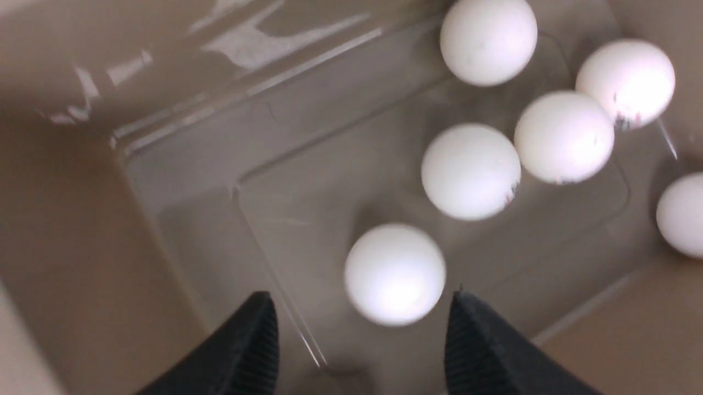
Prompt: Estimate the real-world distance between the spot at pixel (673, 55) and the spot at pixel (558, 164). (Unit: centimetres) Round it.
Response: ~10 centimetres

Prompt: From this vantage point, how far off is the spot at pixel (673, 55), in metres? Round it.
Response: ~0.24 metres

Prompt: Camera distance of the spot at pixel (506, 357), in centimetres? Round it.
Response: ~9 centimetres

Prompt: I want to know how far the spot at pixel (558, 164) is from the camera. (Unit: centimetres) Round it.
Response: ~20 centimetres

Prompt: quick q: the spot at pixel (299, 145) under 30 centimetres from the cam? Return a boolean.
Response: true

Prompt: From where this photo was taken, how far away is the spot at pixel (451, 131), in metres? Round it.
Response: ~0.21 metres

